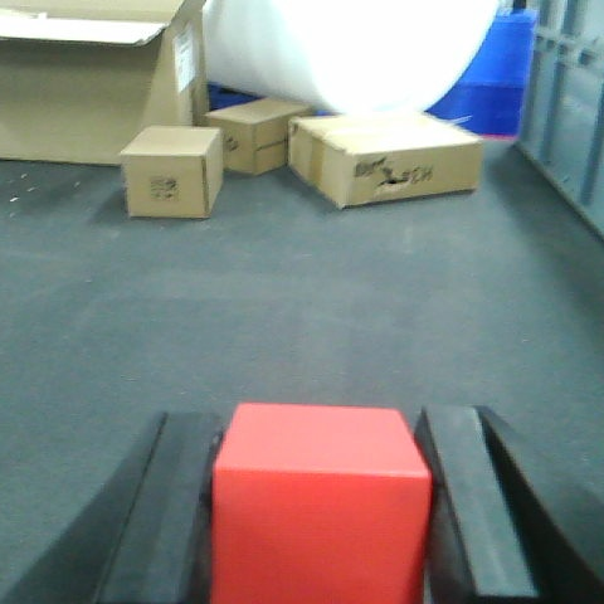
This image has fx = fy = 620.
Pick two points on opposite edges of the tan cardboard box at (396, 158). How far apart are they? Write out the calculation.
True span ≈ 31.1 cm
Edge pixels: (291, 164), (481, 154)
Span in pixels = √((481 − 291)² + (164 − 154)²) = 190 px
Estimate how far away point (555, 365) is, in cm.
57.7
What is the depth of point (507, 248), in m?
0.808
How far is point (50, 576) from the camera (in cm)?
6.9
